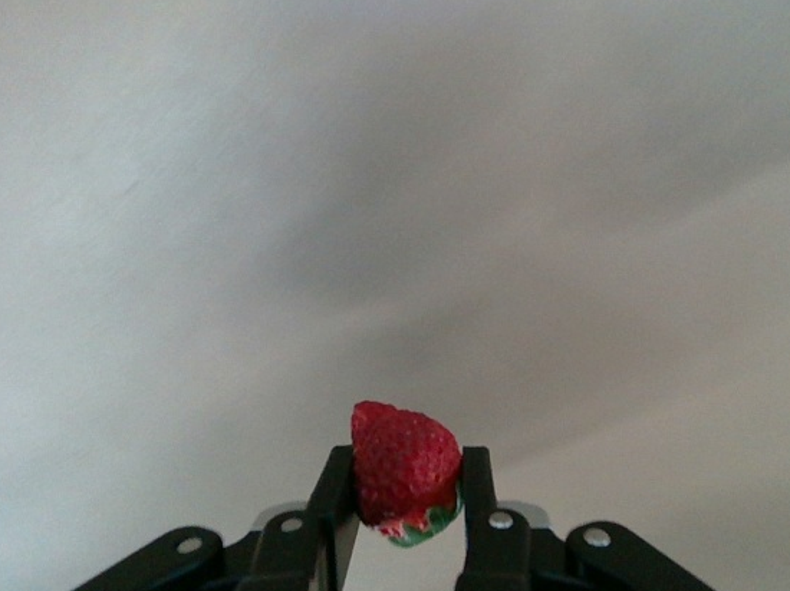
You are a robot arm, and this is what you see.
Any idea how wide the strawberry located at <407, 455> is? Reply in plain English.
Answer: The span of the strawberry located at <407, 455> from edge to edge is 27mm.
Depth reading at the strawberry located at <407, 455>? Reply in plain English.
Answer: The camera is separated from the strawberry located at <407, 455> by 142mm.
